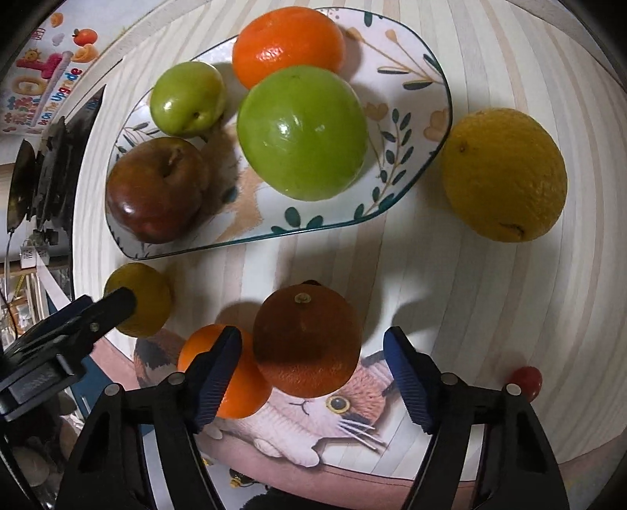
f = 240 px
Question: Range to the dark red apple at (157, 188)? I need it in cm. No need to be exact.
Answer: roughly 10 centimetres

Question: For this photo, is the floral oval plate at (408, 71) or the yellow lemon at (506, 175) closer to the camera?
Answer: the yellow lemon

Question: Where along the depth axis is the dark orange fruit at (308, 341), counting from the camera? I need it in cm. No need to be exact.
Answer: roughly 9 centimetres

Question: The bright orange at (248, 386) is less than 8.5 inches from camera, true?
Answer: yes

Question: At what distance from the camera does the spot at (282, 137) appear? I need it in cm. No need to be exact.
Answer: roughly 8 centimetres

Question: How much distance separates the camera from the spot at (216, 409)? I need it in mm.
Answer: roughly 77 millimetres

